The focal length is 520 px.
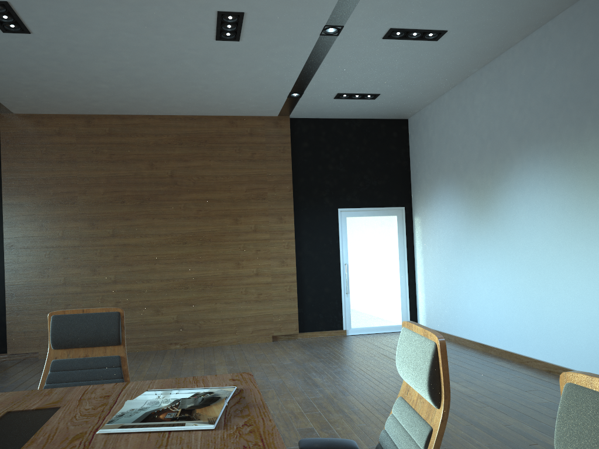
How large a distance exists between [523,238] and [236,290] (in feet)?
14.4

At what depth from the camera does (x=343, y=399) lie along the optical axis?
488 cm

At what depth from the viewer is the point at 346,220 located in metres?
8.88

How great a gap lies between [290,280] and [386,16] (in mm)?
4548

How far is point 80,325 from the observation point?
2.79 metres

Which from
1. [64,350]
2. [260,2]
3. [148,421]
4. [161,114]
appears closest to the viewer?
[148,421]

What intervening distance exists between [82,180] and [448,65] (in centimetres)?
557

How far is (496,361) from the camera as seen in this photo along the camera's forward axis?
625cm

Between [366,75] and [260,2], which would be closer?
[260,2]

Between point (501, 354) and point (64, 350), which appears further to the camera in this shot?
point (501, 354)

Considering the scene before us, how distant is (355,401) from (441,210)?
412cm

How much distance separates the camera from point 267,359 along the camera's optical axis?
6969mm

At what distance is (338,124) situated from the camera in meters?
8.88

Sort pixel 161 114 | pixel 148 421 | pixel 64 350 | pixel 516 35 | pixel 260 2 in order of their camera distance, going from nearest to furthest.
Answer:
pixel 148 421 < pixel 64 350 < pixel 260 2 < pixel 516 35 < pixel 161 114

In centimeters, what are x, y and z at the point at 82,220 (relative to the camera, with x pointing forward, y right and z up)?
(797, -333, 44)

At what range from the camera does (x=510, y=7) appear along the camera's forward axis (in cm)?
508

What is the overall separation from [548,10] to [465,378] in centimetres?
384

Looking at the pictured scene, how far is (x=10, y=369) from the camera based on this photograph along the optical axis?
7.04m

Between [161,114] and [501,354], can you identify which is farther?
[161,114]

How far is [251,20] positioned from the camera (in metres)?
5.11

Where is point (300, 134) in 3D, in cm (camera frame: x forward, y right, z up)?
(874, 1, 192)

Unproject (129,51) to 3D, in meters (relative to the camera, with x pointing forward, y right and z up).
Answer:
(5.74, -1.88, 2.18)

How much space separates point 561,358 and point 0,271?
769cm
